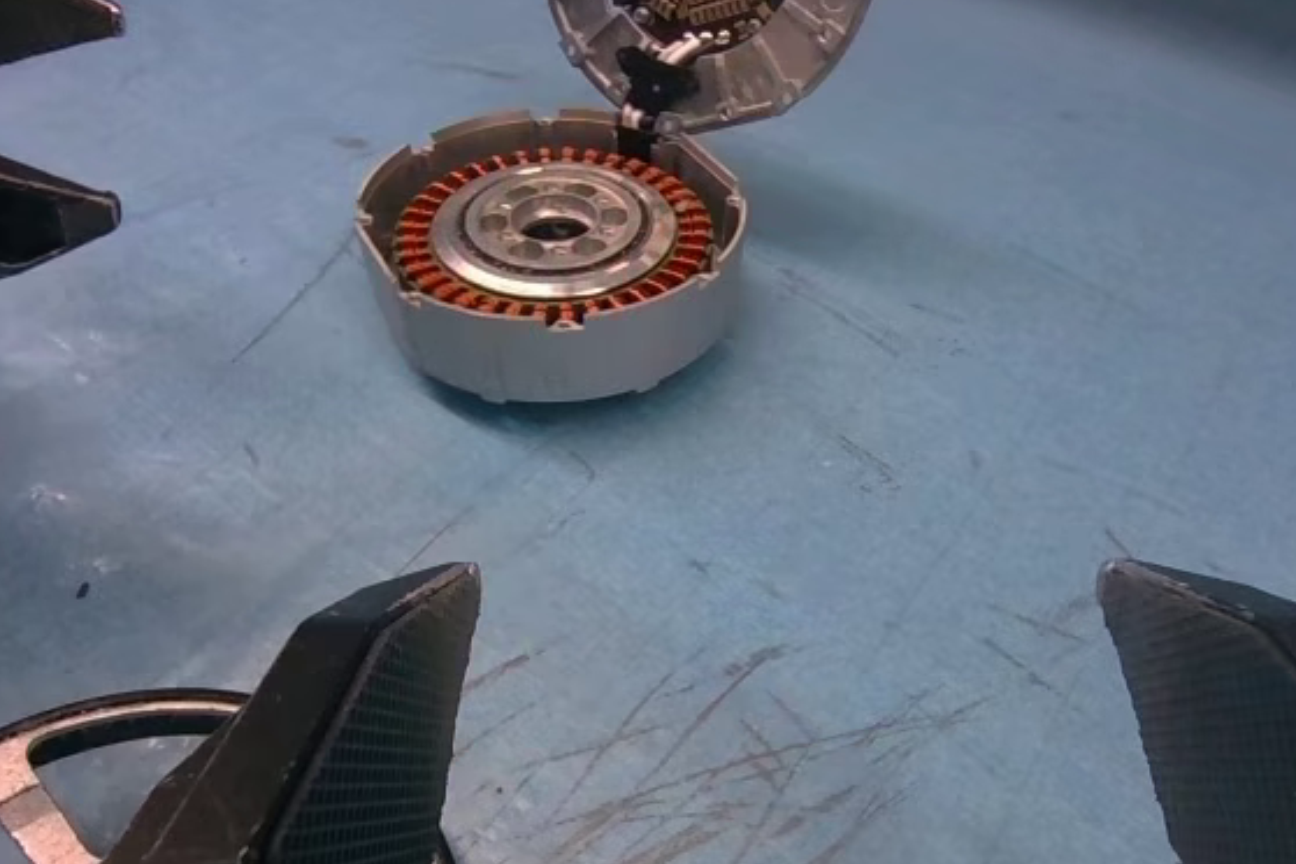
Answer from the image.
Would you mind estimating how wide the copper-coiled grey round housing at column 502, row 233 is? roughly 3.4 inches
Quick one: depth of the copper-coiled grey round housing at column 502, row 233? roughly 9.0 inches
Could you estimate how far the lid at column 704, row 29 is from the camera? roughly 9.7 inches
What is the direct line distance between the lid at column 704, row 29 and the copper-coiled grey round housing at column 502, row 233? roughly 3.2 inches
